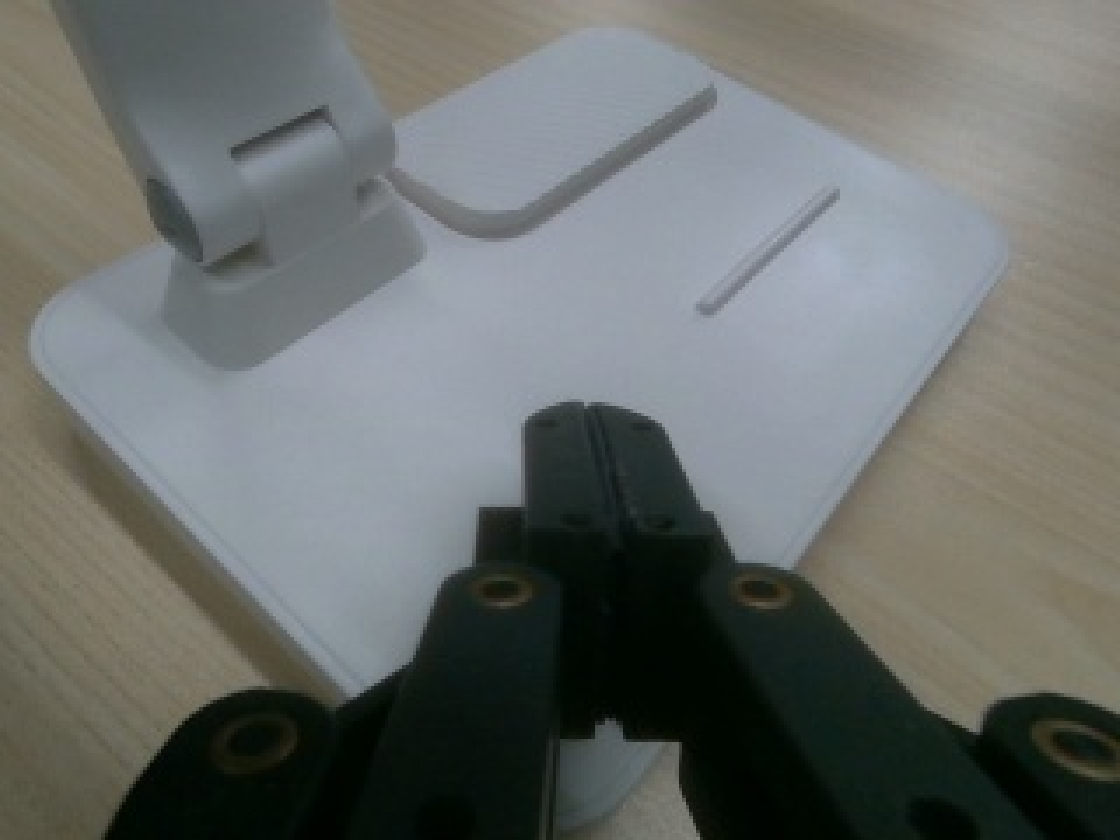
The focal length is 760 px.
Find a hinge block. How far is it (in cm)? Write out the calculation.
Position in the image: (274, 225)
Opposite edges: (269, 133), (323, 240)
Span in pixels = sqrt((323 - 269)^2 + (240 - 133)^2) = 120 px
Physical span ≈ 1.8 cm
Depth = focal length * physical span / span in pixels = 760 * 1.8 / 120 = 11.4 cm
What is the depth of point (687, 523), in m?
0.08
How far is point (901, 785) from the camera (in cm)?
4.7
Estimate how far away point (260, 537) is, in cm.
10.9
